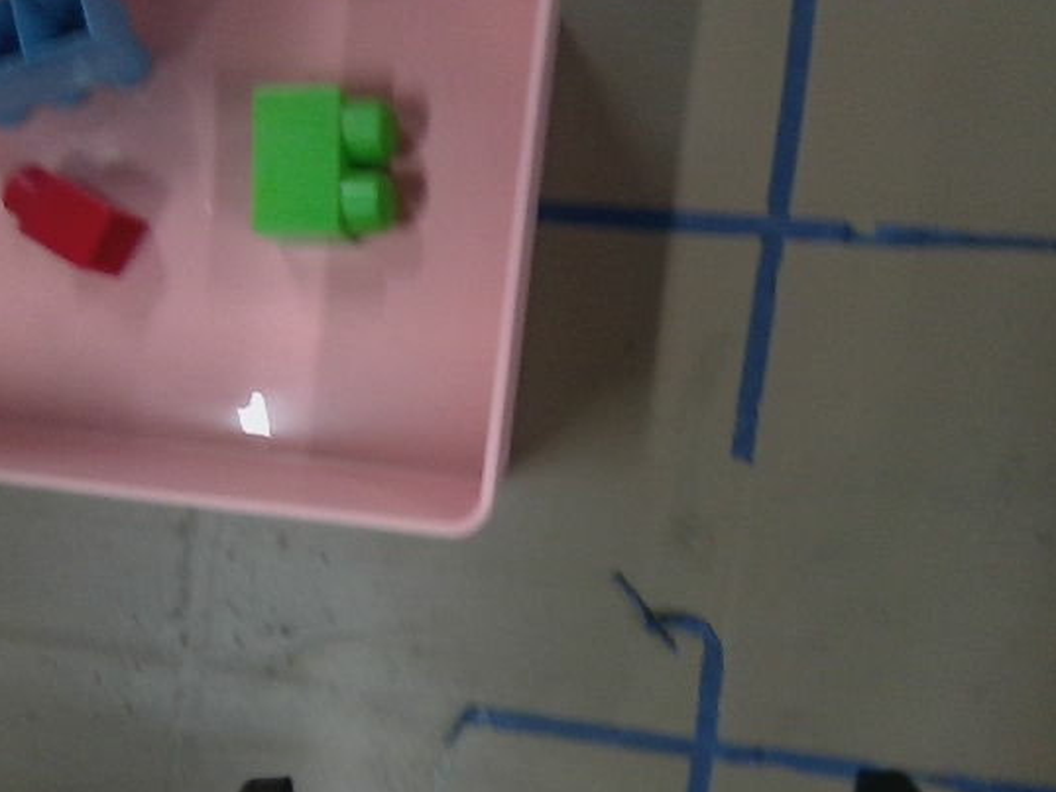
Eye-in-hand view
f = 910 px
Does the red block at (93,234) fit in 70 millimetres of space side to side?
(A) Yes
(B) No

(A)

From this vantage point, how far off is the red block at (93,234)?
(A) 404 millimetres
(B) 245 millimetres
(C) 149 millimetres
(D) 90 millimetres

(A)

